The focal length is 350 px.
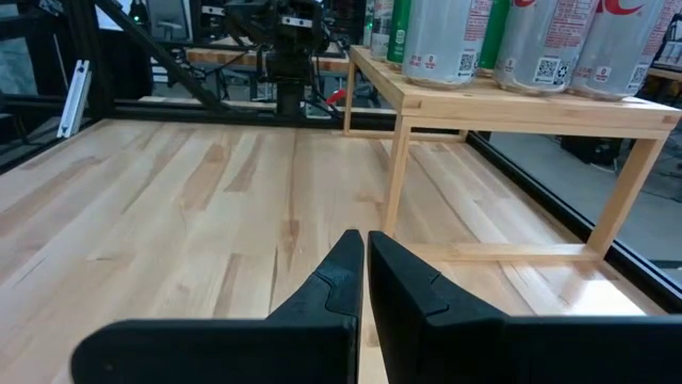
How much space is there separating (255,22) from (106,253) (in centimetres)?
34.9

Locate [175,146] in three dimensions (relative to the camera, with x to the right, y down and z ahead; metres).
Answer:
(-0.272, -0.070, 0.575)

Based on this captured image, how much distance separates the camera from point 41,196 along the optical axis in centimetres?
40.6

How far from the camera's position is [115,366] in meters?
0.04

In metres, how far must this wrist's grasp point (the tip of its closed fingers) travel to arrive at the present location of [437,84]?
0.23

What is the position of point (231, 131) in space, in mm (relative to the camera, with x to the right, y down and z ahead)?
(-204, -109, 662)

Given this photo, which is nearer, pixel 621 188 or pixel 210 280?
pixel 210 280

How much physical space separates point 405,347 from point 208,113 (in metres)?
0.70

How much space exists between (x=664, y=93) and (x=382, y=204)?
3.95 metres

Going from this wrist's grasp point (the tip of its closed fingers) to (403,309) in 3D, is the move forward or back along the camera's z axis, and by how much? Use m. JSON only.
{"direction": "back", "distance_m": 0.040}

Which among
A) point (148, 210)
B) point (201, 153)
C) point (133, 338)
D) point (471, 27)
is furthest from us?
point (201, 153)

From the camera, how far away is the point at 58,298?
275 millimetres

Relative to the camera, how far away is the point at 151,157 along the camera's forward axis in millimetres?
529

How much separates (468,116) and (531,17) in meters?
0.10

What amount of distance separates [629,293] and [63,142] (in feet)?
2.57

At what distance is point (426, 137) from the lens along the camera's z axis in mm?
710

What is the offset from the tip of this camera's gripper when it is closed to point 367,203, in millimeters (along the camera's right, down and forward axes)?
(26, 0, 343)

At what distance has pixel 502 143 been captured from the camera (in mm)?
3368

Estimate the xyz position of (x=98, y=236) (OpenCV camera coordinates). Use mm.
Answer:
(-244, 48, 349)

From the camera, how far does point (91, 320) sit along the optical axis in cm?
25.9

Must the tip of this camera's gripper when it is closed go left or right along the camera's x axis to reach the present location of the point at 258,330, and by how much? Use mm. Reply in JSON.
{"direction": "left", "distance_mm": 19}

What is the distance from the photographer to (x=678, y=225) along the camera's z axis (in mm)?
2185

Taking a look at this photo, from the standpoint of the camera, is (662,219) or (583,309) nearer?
(583,309)

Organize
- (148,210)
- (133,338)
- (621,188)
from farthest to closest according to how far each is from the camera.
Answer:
1. (148,210)
2. (621,188)
3. (133,338)

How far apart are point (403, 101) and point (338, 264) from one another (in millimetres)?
220

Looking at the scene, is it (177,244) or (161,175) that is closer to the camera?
(177,244)

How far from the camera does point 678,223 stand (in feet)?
7.26
